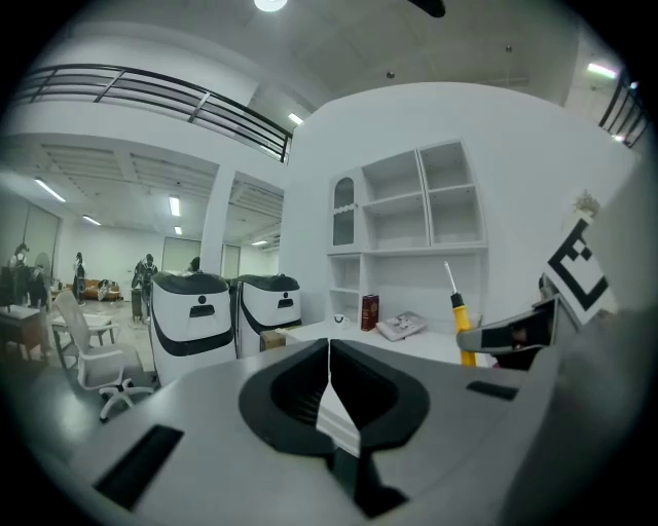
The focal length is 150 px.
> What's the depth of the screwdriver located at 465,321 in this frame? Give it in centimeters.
Around 15.5 centimeters.
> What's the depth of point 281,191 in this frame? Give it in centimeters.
Around 233.8 centimeters.
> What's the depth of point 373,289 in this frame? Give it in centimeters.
Around 111.1 centimeters.
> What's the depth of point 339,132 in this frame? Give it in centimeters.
Around 160.4 centimeters.
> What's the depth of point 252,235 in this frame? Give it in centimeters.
Around 428.5 centimeters.
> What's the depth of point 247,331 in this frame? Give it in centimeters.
Around 118.5 centimeters.
